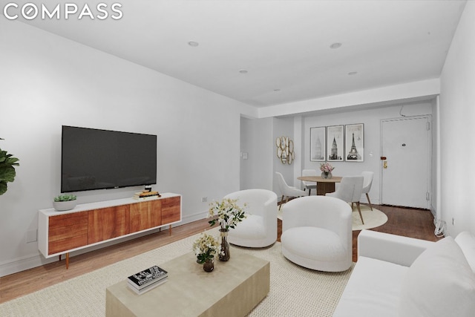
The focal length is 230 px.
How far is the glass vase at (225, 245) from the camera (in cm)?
199.9
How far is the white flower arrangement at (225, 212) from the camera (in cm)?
201.4
